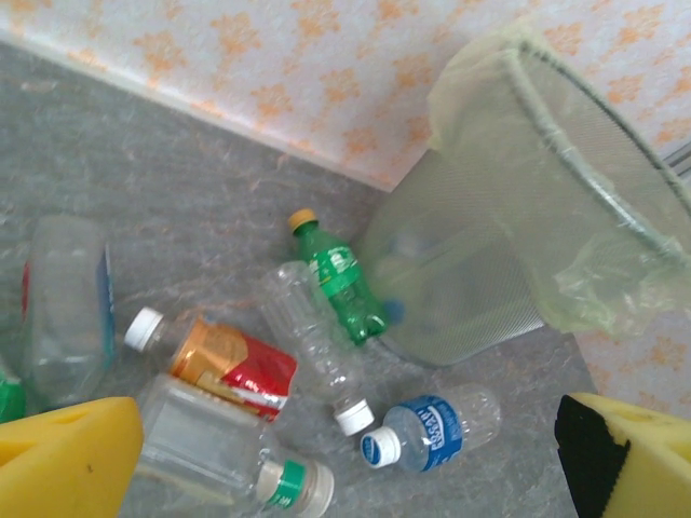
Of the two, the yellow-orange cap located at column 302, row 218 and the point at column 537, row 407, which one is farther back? point at column 537, row 407
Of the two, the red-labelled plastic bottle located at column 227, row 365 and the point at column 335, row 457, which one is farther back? point at column 335, row 457
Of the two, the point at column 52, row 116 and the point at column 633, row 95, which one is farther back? point at column 633, row 95
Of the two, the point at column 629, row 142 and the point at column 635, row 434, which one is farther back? point at column 629, row 142
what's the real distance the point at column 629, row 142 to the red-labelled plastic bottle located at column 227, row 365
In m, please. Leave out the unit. 0.481
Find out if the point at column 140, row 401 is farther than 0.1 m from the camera yes
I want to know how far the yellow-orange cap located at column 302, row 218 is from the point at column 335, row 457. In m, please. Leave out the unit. 0.244
